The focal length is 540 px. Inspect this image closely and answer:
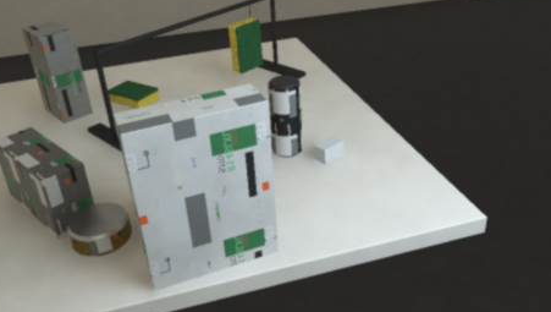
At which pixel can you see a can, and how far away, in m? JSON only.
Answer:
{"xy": [99, 229], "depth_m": 0.737}

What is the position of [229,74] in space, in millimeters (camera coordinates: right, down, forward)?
(-111, -193, 1274)

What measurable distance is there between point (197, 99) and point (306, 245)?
0.26 m

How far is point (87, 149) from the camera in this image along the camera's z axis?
999 mm

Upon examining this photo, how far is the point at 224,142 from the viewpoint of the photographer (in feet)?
2.03

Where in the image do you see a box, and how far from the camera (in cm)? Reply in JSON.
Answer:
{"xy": [200, 181], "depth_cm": 63.2}

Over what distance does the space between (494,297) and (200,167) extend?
4.294 ft

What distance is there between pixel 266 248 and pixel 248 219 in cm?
6.0

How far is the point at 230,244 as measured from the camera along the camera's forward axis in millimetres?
693

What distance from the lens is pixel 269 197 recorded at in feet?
2.24

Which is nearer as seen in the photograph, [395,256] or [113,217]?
[113,217]

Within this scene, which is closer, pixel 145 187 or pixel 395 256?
pixel 145 187

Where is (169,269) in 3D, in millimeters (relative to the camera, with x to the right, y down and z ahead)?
(-132, 141, 674)

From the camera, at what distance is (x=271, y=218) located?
700 millimetres

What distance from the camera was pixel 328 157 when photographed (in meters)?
0.91

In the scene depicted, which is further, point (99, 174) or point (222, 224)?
point (99, 174)

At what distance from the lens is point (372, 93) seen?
2876 millimetres

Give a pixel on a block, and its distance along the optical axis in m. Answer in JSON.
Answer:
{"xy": [329, 149], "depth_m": 0.902}

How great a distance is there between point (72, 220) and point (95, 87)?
569mm

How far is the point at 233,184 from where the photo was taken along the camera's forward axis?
0.65 meters
